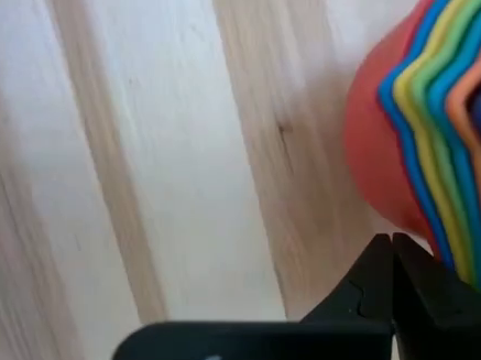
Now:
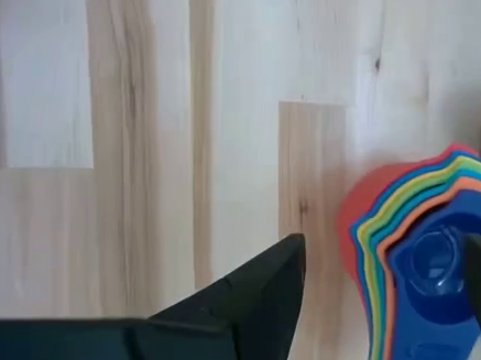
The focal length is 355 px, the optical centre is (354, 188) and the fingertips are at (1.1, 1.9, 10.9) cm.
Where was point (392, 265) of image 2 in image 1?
out of view
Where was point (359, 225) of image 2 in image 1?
[397, 78]
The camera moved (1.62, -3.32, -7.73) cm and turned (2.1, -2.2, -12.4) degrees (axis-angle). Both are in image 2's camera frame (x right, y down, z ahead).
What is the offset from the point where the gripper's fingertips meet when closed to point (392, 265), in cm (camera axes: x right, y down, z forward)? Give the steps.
In image 1: out of view, so can't triangulate
Depth by eye ≈ 13.8 cm
Right of the camera = (x − centre x) × depth ÷ focal length = (392 − 354) × 13.8 ÷ 355 = 1.5 cm
Down from the camera = (y − centre y) × depth ÷ focal length = (265 − 188) × 13.8 ÷ 355 = 3.0 cm
From the fingertips = (right, down, depth) − fingertips = (1.5, 3.0, 13.8) − (1.1, 1.9, 10.9) = (0.4, 1.1, 2.9) cm
Would the fingertips close on that exact spot? no
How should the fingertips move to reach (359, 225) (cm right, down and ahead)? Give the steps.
In image 1: (397, 78)
Lens distortion: small
Without the rotation = (397, 78) rotated by (-2.1, 2.2, 12.4) degrees = (431, 105)
Disparity in y = 105 − 225 = -120 px
Pixels from centre = 105 − 188 = -83 px
Depth = (focal length × move down − pixels from centre × move ahead) ÷ disparity = (355 × (-3.32) − (-83) × (-7.73)) ÷ (-120) = (-1178.6 − 641.59) ÷ (-120) = -1820.19 ÷ (-120) = 15.2 cm
Right of the camera = (x − centre x) × depth ÷ focal length = (359 − 354) × 15.2 ÷ 355 = 0.2 cm
Down from the camera = (y − centre y) × depth ÷ focal length = (225 − 188) × 15.2 ÷ 355 = 1.6 cm
From the fingertips = (right, down, depth) − fingertips = (0.2, 1.6, 15.2) − (1.1, 1.9, 10.9) = (-0.9, -0.3, 4.3) cm
Would the fingertips close on that exact spot? no
